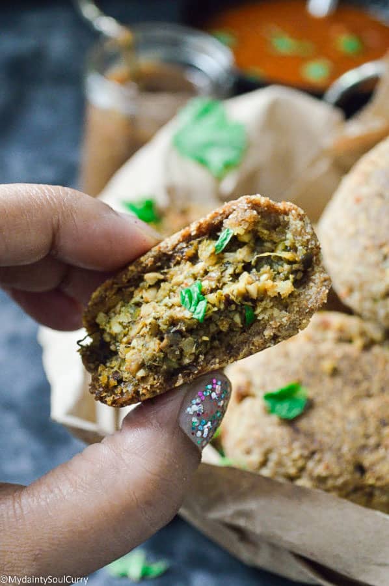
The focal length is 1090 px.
what is distance of the glass jar to the camera
In cm, please. 48.1 centimeters.
Distance of the green herb garnish at (210,137) from the lens? In cm, please. 40.4 centimeters.
Taking the fried snack patty at (229,287) as the reference, how far behind it is point (253,40) in depth? In cm, please. 33.3 centimeters.
depth from camera for point (358,417)
In cm, please. 31.2 centimeters.
